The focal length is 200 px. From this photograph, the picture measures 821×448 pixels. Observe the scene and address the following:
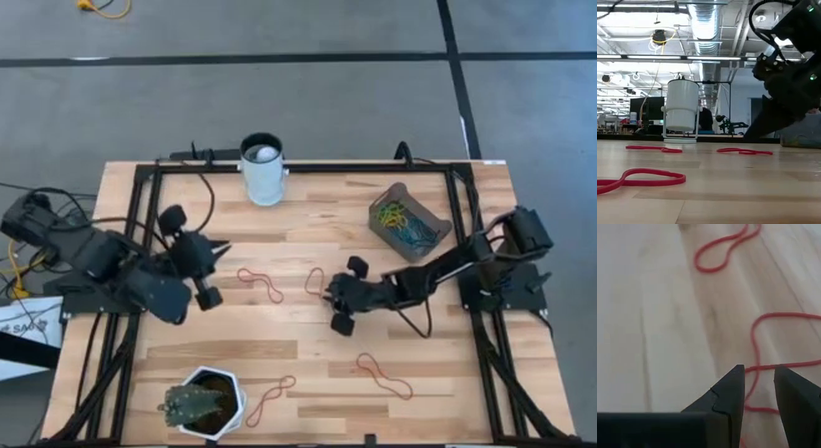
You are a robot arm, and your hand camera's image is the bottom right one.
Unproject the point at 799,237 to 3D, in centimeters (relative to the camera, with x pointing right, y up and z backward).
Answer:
(9.0, 9.9, -19.1)

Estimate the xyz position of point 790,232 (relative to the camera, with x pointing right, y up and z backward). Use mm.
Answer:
(83, 105, -195)

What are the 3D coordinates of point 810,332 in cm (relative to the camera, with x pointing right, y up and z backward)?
(7.5, 0.3, -14.0)

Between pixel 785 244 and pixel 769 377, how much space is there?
0.446ft

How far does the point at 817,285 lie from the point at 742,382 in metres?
0.125

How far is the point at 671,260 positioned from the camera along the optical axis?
19.6 cm

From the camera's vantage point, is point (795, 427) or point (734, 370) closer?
point (795, 427)

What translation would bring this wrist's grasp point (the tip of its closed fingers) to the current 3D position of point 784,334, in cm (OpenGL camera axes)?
(2.8, 2.1, -3.6)

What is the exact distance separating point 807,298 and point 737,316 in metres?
0.059

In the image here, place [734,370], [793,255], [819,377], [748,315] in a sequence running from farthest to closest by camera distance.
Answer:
[793,255] > [748,315] > [819,377] > [734,370]

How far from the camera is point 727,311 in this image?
0.159 m

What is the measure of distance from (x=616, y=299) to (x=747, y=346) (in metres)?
0.117

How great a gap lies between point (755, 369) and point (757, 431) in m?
0.038

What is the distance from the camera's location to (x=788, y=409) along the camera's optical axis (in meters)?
0.080

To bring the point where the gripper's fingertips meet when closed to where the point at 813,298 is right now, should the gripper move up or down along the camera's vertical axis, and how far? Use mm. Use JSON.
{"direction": "up", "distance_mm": 50}

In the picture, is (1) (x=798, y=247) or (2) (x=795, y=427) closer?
(2) (x=795, y=427)

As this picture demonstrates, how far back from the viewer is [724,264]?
18.5cm

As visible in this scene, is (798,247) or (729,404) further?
(798,247)

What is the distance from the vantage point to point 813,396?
0.212 ft

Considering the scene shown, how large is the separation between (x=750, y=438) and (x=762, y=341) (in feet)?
0.208

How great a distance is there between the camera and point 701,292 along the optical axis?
173mm

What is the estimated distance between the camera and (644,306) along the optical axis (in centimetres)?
17.4

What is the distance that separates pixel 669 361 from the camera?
5.75 inches

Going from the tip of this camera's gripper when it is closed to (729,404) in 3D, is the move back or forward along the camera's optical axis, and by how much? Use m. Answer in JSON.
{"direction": "back", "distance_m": 0.042}

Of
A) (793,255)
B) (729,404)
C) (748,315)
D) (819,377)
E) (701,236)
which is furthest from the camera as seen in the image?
(701,236)

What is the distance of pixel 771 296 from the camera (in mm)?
160

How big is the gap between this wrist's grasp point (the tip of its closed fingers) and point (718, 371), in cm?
3.8
